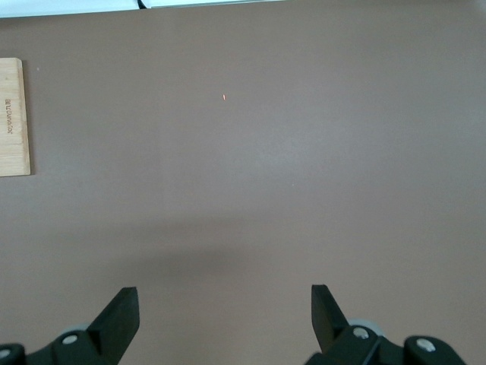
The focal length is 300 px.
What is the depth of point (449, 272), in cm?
61.3
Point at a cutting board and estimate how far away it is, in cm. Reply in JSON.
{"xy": [14, 119], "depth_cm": 59.5}
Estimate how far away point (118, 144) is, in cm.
61.2
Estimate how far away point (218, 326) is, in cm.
61.6
